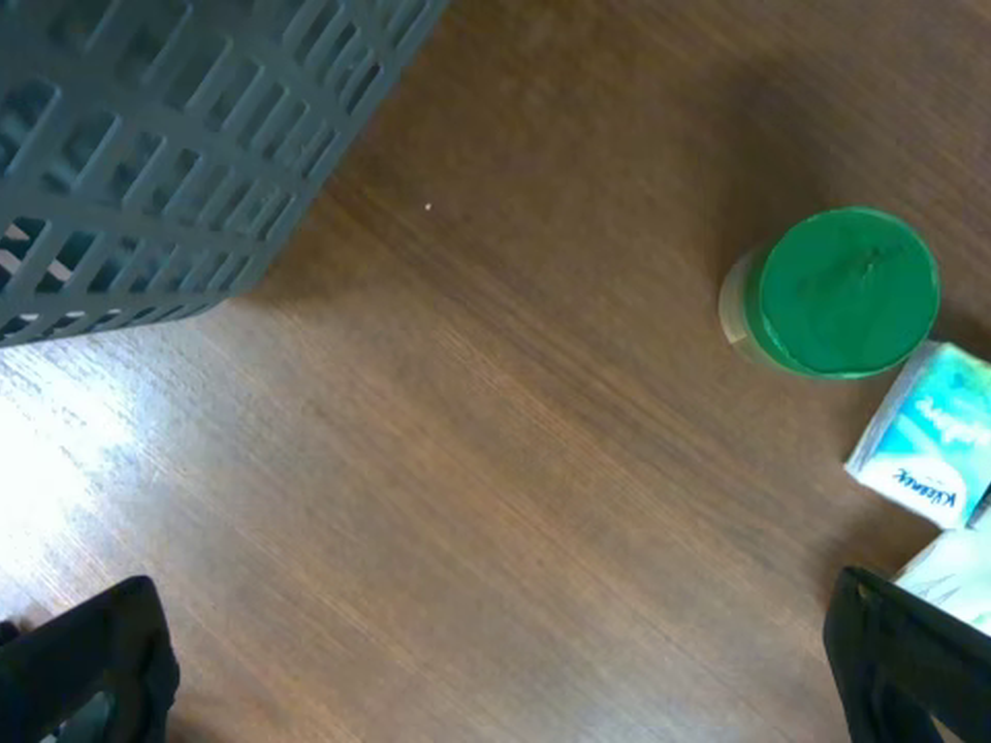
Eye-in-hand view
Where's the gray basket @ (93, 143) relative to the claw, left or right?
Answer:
left
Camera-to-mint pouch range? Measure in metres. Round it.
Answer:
0.30
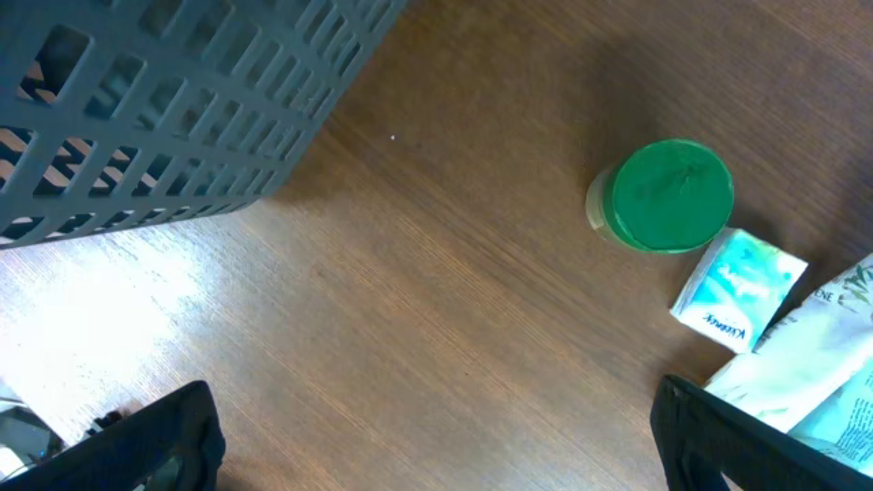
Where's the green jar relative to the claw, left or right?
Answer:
right
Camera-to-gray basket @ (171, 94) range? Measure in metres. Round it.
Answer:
0.19
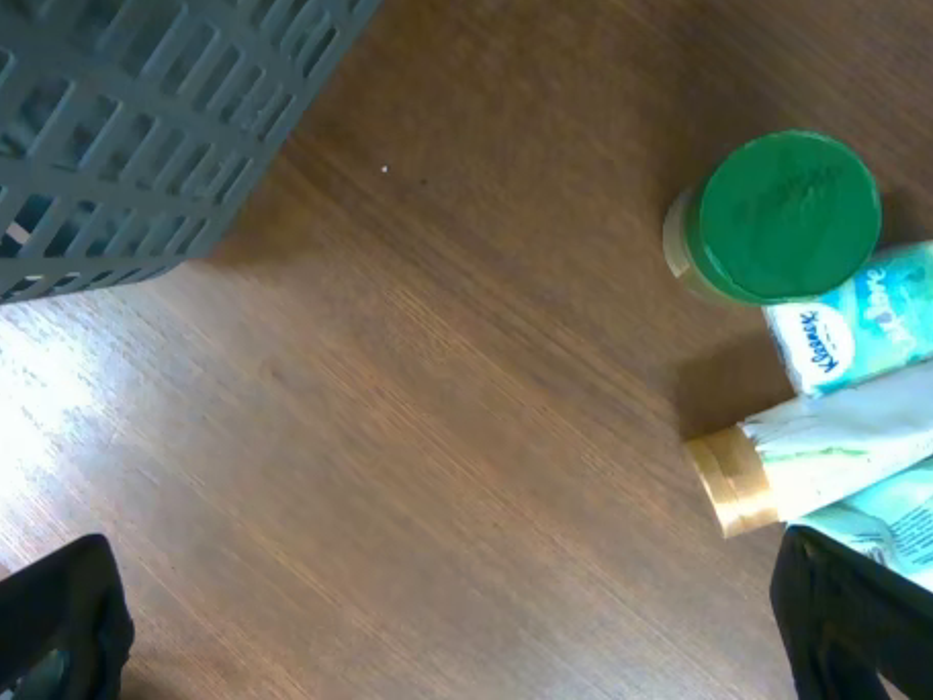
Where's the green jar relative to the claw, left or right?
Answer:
right
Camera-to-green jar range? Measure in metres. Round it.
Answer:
0.25
